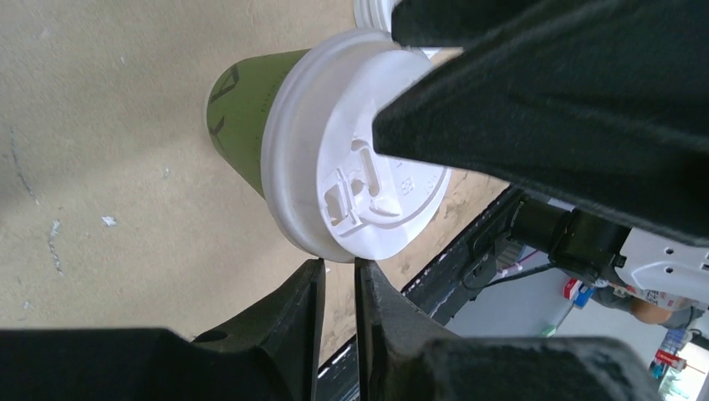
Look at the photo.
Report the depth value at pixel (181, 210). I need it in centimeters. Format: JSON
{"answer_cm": 20.9}
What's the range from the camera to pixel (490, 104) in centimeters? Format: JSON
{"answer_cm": 7.4}
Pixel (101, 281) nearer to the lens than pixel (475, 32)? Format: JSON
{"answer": false}
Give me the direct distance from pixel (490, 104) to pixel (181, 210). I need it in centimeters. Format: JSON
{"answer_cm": 19.0}
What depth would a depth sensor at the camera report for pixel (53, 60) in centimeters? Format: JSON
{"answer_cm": 15.3}
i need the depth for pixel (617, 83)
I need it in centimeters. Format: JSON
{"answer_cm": 6.5}
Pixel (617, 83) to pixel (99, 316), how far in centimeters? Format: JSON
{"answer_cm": 25.0}
